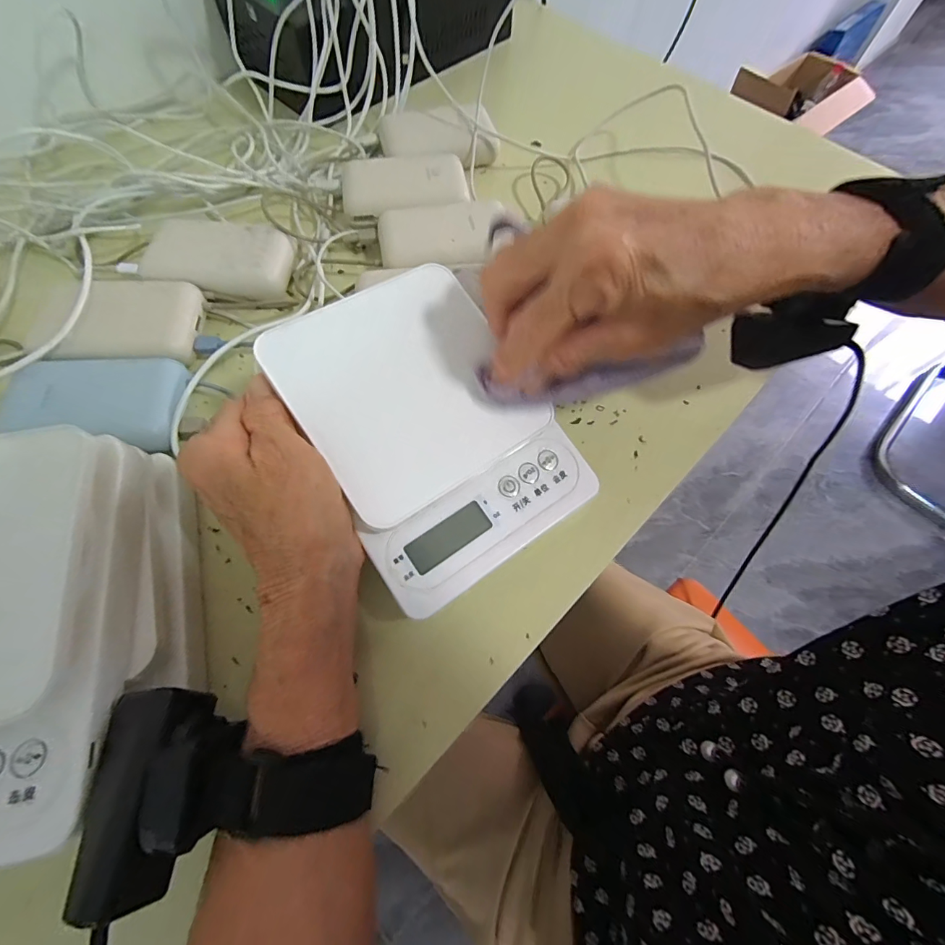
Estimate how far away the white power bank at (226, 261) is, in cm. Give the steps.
Endpoints: (144, 251), (292, 268)
True size ≈ 11.1 cm
Apparent size = √((292 − 144)² + (268 − 251)²) = 149 px
Focal length ≈ 430 px
Distance from the camera = focal length × true size ÷ apparent size = 430 × 11.1 ÷ 149 = 32.0 cm
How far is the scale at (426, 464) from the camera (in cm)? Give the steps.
Endpoints: (346, 296), (509, 558)
True size ≈ 16.9 cm
Apparent size = √((509 − 346)² + (558 − 296)²) = 309 px
Distance from the camera = focal length × true size ÷ apparent size = 430 × 16.9 ÷ 309 = 23.5 cm
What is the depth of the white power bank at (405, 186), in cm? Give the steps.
Endpoints: (341, 190), (466, 178)
True size ≈ 10.6 cm
Apparent size = √((466 − 341)² + (190 − 178)²) = 126 px
Distance from the camera = focal length × true size ÷ apparent size = 430 × 10.6 ÷ 126 = 36.2 cm
